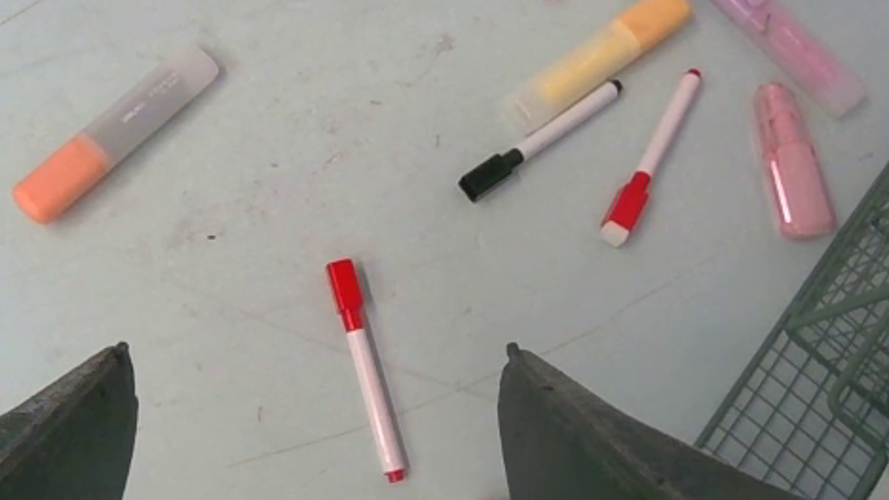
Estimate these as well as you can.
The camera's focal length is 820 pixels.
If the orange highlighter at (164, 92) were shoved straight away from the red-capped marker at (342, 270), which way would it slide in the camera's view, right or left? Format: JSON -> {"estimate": "left"}
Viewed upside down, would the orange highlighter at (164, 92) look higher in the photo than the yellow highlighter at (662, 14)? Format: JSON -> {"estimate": "yes"}
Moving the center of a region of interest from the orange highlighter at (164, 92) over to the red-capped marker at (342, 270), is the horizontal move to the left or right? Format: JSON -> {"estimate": "right"}
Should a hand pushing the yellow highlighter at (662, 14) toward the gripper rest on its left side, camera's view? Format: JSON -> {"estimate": "no"}
